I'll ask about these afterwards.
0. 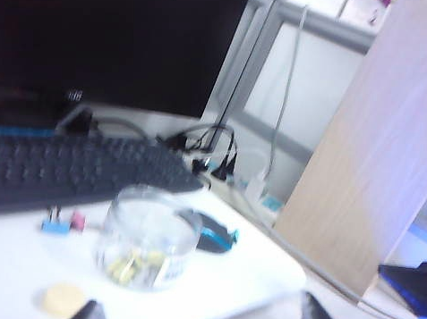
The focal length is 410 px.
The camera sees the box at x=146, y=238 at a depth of 39.4 centimetres.
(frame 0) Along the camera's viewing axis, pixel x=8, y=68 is 52.0 centimetres out.
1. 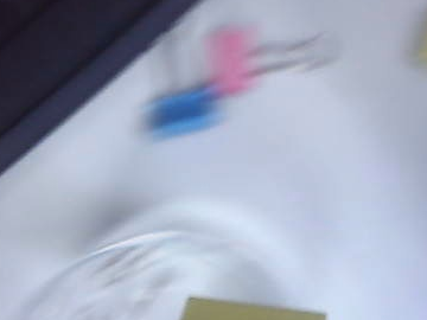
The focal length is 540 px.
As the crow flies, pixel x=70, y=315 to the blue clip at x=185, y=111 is 9.6 centimetres.
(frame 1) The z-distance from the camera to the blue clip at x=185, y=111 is 22.0 centimetres.
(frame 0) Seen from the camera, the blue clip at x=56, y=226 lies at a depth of 44.1 centimetres.
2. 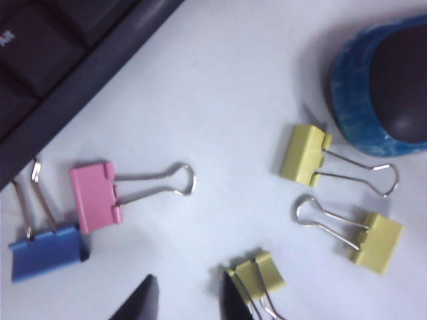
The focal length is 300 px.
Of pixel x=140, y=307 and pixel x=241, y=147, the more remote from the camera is pixel x=241, y=147.
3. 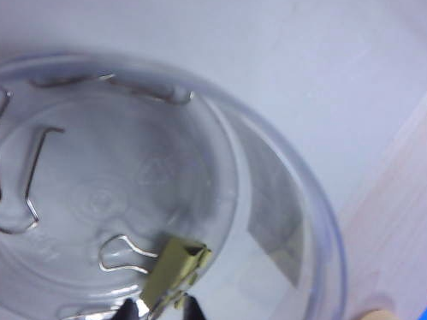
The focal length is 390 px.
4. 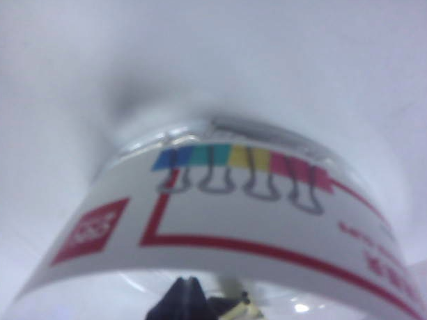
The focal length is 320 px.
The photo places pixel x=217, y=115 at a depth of 8.0 centimetres.
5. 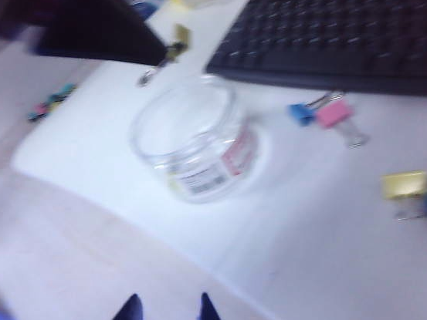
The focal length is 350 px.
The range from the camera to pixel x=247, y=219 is 28.2 centimetres.
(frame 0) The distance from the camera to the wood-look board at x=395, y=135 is 66.5 centimetres.
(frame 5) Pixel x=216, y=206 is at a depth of 30.4 centimetres.
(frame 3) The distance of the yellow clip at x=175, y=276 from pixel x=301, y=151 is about 6.5 centimetres.
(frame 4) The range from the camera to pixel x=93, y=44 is 7.4 centimetres.
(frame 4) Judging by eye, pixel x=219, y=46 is 7.0 centimetres from the camera.
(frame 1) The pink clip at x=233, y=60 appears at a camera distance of 22.4 centimetres.
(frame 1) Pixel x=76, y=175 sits 23.1 centimetres from the camera.
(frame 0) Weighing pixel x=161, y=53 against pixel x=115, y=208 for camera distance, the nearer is pixel x=115, y=208.
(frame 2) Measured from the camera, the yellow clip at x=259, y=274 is 13.2 centimetres away.
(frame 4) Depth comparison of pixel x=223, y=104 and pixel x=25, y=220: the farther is pixel x=25, y=220.
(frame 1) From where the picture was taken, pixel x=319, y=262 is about 22.1 centimetres away.
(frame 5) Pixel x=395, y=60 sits 28.9 centimetres from the camera.
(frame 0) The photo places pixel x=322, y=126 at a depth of 86.1 centimetres.
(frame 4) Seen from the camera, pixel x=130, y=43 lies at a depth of 7.2 centimetres.
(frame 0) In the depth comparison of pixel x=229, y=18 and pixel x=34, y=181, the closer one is pixel x=34, y=181.
